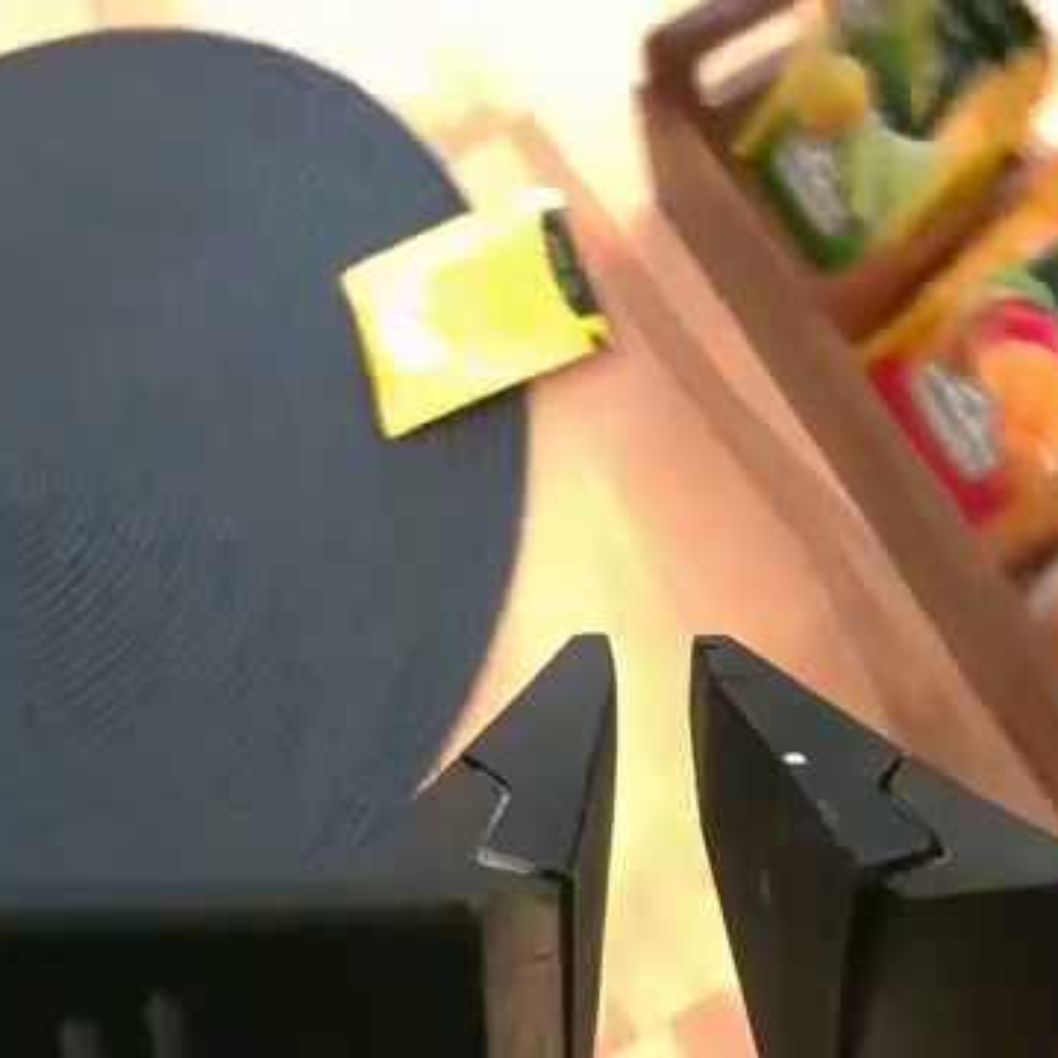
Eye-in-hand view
What's the grasp width for the packet seen at <474, 298> in centimeters? Leave out the unit.
Answer:
7.5
Tell me how far it is between the brown tray seen at <789, 304> and the packet seen at <474, 298>. Answer in centimeters. Leave out the unit.
Answer:
10.3
